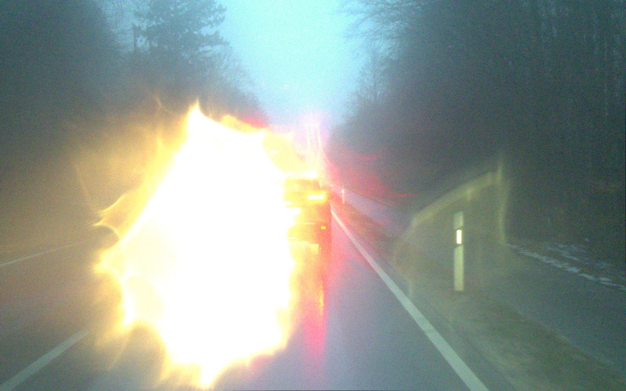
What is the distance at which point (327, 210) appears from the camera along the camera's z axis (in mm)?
20926

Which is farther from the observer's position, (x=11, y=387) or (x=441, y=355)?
(x=441, y=355)

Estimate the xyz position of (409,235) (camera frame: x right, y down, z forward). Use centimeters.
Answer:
(134, 59, 1514)

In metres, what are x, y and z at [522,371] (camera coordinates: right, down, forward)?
(1.74, 1.47, 9.21)

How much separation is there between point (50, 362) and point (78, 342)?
1.12 metres

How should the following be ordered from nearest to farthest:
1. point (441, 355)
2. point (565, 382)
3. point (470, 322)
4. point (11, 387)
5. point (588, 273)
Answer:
1. point (11, 387)
2. point (565, 382)
3. point (441, 355)
4. point (470, 322)
5. point (588, 273)

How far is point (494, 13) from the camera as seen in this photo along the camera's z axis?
129 ft

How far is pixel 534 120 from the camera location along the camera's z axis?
53.3 m

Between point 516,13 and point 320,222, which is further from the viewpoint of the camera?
point 516,13

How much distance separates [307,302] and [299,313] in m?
0.26

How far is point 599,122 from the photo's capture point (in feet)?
127

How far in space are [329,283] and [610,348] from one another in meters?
10.5

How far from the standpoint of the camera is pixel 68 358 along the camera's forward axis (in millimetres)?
9475

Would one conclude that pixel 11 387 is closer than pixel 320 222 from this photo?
Yes

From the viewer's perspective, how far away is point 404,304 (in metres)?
13.5

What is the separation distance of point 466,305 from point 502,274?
3.75ft

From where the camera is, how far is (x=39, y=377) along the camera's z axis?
8446mm

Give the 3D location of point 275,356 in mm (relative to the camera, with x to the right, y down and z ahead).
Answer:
(-654, 3045, 20728)

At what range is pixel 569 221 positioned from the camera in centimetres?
3627

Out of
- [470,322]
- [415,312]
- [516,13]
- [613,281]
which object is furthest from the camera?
[516,13]

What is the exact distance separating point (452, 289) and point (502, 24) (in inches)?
1038

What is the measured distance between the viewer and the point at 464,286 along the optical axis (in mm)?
14971

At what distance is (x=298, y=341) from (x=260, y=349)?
72cm
